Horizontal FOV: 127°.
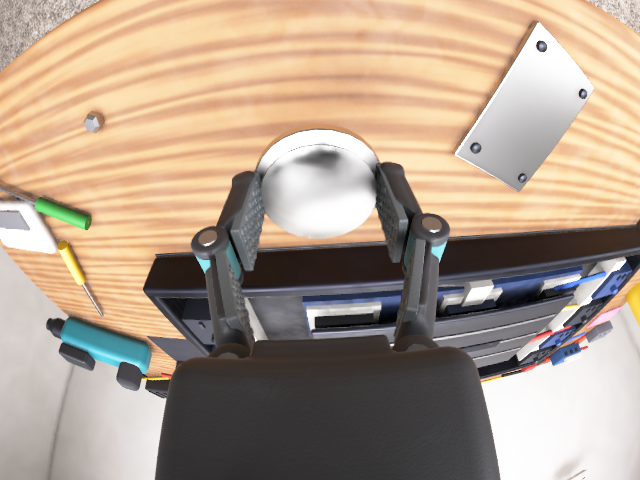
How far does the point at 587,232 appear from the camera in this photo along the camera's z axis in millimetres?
341

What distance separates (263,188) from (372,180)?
5.3 centimetres

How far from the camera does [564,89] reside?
192 mm

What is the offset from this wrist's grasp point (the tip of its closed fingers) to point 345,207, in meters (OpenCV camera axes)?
(0.014, 0.002, 0.011)

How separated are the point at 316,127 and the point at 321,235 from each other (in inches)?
2.41

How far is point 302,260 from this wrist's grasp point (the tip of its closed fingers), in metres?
0.218

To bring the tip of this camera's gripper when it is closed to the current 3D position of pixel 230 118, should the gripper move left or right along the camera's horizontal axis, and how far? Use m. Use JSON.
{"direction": "left", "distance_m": 0.082}

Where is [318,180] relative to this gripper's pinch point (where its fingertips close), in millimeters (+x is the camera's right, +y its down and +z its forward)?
(0, -9, -1)

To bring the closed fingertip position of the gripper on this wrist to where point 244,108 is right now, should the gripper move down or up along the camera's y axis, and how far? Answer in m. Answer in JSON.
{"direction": "up", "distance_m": 0.099}

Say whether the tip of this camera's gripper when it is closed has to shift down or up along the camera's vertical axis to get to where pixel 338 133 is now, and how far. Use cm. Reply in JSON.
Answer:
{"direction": "up", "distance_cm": 2.9}

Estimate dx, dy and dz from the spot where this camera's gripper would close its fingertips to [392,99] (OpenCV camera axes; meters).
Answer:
(0.065, -0.106, 0.095)

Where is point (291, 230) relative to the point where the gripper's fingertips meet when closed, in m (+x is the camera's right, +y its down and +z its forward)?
(-0.015, 0.014, 0.022)

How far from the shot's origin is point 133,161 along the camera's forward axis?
10.34 inches

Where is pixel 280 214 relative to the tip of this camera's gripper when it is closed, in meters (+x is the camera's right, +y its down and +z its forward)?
(-0.020, 0.006, 0.014)

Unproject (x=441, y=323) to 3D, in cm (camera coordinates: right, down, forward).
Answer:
(17.7, 12.1, 38.1)

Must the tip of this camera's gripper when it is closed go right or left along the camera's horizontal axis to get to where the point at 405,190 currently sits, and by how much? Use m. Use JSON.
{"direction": "right", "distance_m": 0.036}

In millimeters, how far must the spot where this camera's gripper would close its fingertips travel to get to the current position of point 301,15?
162

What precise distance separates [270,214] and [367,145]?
0.061m

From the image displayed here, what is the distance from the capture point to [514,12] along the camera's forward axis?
0.155m

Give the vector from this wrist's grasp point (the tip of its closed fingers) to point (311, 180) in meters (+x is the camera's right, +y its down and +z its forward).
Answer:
(-0.004, -0.009, -0.001)
